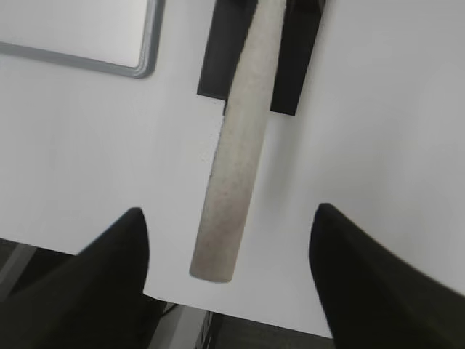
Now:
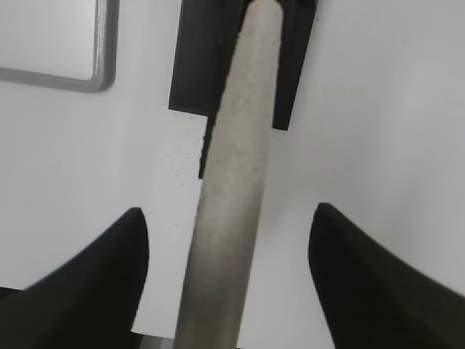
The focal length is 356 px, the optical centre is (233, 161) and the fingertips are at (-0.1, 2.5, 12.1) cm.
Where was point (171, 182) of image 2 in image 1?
[193, 160]
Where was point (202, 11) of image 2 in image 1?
[229, 13]
